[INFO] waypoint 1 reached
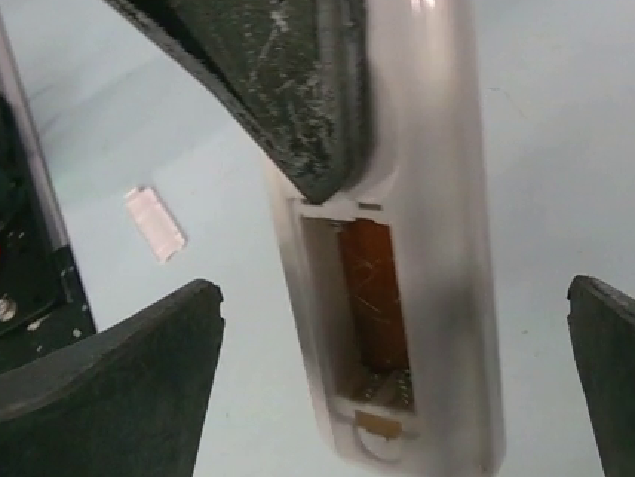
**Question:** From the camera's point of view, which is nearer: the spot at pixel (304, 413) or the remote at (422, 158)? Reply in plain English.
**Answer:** The remote at (422, 158), it seems.

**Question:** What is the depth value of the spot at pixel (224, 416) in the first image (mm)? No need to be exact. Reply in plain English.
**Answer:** Around 389 mm.

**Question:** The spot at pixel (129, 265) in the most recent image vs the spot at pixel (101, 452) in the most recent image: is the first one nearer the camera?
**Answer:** no

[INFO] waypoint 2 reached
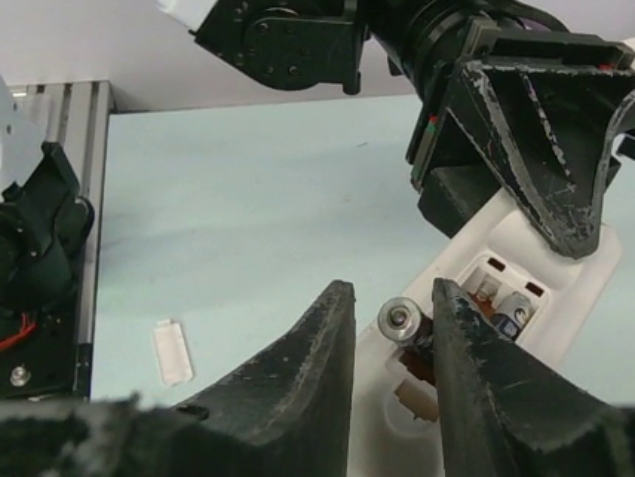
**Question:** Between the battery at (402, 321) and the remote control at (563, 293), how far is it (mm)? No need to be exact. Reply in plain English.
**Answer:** I'd say 59 mm.

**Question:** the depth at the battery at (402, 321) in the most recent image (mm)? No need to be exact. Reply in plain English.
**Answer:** Roughly 160 mm from the viewpoint.

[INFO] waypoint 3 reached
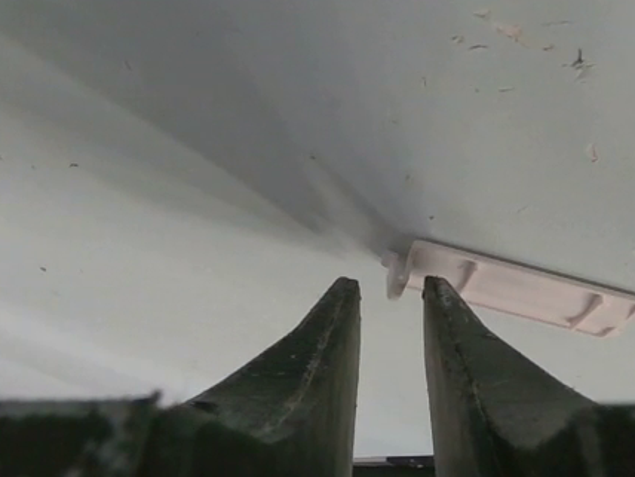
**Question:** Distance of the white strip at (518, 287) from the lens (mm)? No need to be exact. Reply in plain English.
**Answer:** The depth is 147 mm.

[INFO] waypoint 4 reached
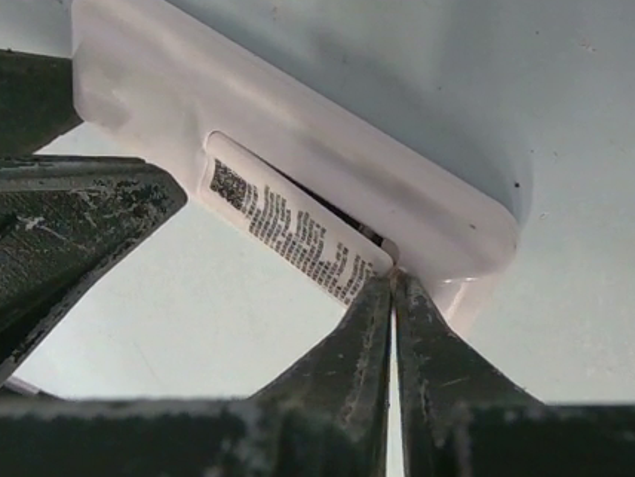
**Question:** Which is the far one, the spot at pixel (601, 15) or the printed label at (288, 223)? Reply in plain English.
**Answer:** The printed label at (288, 223) is more distant.

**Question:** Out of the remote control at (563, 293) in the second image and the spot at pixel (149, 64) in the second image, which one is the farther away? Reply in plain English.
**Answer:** The spot at pixel (149, 64) in the second image is the farther one.

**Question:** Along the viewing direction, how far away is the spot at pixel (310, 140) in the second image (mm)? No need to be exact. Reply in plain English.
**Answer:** The spot at pixel (310, 140) in the second image sits about 730 mm away.

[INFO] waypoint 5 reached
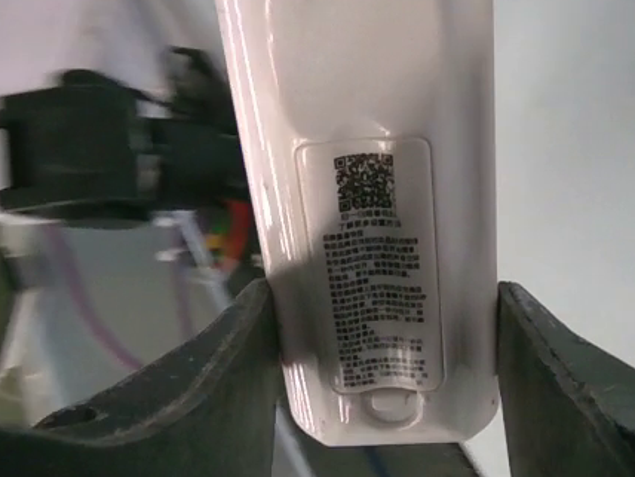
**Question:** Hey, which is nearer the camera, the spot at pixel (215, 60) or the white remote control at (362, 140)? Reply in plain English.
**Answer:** The white remote control at (362, 140).

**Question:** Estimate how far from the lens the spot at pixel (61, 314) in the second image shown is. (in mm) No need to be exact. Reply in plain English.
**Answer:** Somewhere near 559 mm.

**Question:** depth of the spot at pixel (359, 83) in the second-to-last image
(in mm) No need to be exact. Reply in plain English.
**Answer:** It's roughly 154 mm from the lens.

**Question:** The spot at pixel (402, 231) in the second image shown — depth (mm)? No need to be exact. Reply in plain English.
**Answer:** Roughly 640 mm.

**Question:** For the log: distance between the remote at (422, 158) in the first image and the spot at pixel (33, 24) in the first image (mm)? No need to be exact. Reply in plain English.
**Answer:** Looks like 548 mm.

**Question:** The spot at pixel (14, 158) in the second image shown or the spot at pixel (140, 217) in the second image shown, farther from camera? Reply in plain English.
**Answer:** The spot at pixel (140, 217) in the second image shown is more distant.

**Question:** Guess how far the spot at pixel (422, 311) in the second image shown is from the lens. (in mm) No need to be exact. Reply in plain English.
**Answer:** I'd estimate 167 mm.

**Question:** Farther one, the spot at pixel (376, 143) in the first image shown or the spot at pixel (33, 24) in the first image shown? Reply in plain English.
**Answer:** The spot at pixel (33, 24) in the first image shown is the more distant one.

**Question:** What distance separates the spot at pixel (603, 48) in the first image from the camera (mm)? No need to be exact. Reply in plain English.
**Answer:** Roughly 396 mm from the viewpoint.

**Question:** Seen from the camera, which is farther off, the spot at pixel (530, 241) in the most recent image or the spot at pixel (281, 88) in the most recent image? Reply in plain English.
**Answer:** The spot at pixel (530, 241) in the most recent image is more distant.

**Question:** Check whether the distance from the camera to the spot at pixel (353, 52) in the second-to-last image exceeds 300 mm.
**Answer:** no

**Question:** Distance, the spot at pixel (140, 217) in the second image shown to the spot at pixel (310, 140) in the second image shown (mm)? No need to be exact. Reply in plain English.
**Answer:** About 205 mm, straight-line.

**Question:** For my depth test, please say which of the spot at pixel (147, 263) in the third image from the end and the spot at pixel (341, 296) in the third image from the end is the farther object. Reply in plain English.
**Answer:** My answer is the spot at pixel (147, 263) in the third image from the end.

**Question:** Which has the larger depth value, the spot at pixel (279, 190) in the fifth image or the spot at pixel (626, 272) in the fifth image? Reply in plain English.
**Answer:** That's the spot at pixel (626, 272) in the fifth image.

